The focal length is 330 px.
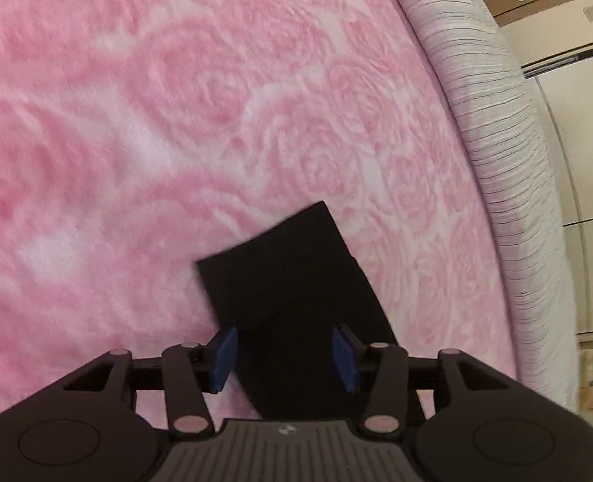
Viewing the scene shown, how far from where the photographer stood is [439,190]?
43.2cm

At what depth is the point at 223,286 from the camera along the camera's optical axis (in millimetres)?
195

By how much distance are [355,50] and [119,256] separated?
1.203ft

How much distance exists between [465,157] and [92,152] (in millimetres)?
592

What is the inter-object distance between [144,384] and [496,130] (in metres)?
0.635

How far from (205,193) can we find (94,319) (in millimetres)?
102

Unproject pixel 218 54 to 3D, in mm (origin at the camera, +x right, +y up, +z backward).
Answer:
(-60, 147, -221)

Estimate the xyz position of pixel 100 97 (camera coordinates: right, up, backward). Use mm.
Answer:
(-116, 87, -155)

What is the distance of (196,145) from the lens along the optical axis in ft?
0.651

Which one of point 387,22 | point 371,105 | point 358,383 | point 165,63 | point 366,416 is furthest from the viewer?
point 387,22

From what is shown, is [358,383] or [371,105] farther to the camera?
[371,105]

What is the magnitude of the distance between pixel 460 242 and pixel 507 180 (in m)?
0.194

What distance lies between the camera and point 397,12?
48.8 centimetres

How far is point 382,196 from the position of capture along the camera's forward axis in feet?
1.087

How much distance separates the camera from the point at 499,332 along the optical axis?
534 mm

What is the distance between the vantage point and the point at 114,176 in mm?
158

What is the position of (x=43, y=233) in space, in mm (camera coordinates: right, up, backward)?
(-126, 5, -126)

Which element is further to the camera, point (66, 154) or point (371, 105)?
point (371, 105)

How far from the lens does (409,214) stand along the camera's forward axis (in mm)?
363

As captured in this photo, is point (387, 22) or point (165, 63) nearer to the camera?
point (165, 63)

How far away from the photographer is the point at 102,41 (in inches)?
6.10

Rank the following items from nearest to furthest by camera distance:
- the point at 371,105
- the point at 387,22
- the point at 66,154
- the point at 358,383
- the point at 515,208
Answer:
the point at 358,383, the point at 66,154, the point at 371,105, the point at 387,22, the point at 515,208

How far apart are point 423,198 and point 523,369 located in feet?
1.818
